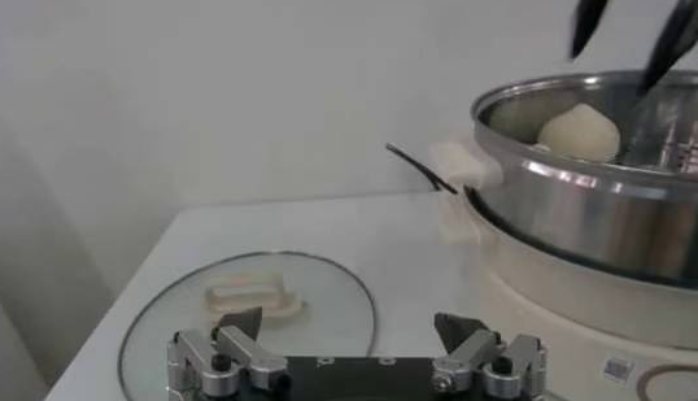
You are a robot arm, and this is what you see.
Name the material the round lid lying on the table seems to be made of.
Clear glass with a metal rim
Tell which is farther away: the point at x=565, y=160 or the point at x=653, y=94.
Of the pair the point at x=565, y=160 and the point at x=653, y=94, the one farther out is the point at x=653, y=94.
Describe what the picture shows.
A robot gripper is over a white table with a round see-through lid lying on it, next to a cream and silver electric cooker that has a pale, rounded item inside.
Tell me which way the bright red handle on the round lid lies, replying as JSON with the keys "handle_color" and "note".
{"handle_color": "cream", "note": "The handle on the lid is cream, not bright red; it lies roughly left to right."}
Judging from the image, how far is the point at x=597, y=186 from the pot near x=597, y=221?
A straight line from the point at x=597, y=186 to the pot near x=597, y=221 would be 2 centimetres long.
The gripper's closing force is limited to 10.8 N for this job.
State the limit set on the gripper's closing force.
The gripper's closing force is limited to 10.8 N.
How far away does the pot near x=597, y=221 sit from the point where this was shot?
The pot near x=597, y=221 appears at a camera distance of 27 centimetres.
